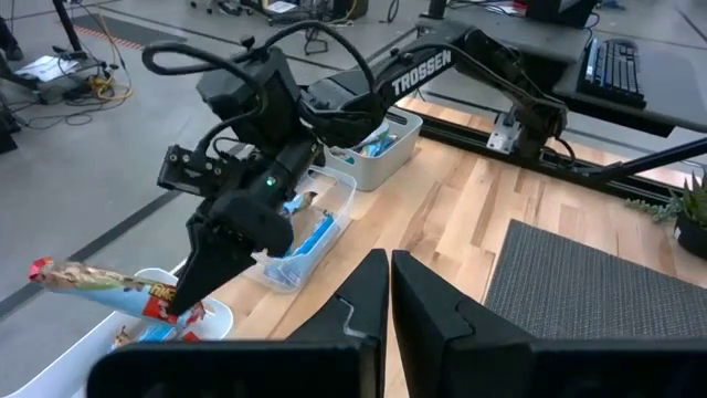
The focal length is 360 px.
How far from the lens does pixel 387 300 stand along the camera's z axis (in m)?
0.075

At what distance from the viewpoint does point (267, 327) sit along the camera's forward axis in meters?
0.419

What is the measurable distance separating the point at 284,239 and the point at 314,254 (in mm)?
216

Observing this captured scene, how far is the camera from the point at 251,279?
46.6 cm

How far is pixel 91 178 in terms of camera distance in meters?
1.820

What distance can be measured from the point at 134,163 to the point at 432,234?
192.3 centimetres

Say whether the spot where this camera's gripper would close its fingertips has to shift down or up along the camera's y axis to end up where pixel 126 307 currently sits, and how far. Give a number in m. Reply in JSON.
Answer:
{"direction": "down", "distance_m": 0.059}

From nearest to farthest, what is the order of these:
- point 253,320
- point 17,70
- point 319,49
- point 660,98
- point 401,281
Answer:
point 401,281 → point 253,320 → point 660,98 → point 17,70 → point 319,49

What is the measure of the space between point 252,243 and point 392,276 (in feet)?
0.684

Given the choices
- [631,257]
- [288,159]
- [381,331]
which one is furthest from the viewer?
[631,257]

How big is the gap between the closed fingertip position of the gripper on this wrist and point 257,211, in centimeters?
16.5

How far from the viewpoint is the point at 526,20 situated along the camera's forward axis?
892 mm

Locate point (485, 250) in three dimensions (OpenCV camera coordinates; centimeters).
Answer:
(18.1, 6.7, 50.2)

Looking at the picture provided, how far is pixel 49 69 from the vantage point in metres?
2.305

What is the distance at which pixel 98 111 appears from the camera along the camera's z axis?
2.255 metres

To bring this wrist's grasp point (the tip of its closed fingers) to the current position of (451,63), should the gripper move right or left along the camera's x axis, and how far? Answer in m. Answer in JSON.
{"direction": "right", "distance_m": 0.100}

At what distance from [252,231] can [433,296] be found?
7.97 inches

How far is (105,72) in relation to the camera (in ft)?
8.148

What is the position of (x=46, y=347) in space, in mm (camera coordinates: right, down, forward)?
(-1054, 494, 1207)

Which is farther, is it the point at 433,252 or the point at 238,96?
the point at 433,252

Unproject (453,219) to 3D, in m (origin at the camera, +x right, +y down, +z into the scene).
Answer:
(0.147, 0.026, 0.542)

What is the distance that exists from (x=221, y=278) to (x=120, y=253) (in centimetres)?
150.5

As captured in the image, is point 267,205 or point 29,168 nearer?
point 267,205

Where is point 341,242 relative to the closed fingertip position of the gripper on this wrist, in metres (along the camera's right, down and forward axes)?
(-0.031, 0.038, 0.400)

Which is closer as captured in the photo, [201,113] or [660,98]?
[660,98]

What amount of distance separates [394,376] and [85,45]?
3.677 m

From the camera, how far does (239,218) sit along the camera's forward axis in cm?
25.1
